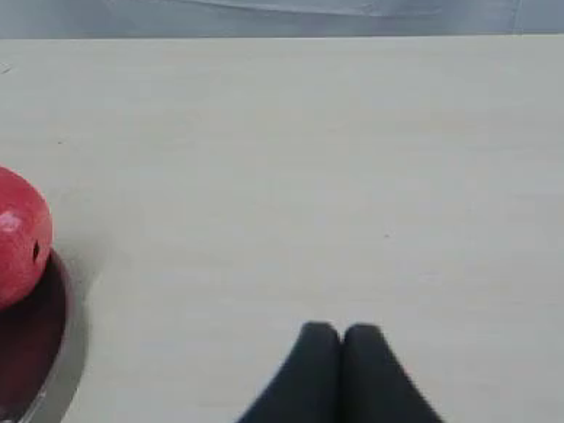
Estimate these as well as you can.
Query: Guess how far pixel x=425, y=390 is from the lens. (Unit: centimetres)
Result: 33.5cm.
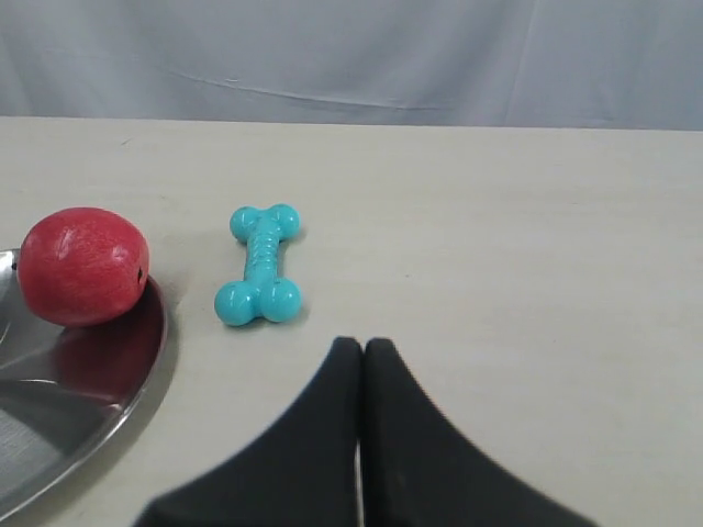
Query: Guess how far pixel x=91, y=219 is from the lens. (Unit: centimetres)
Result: 36.8cm.
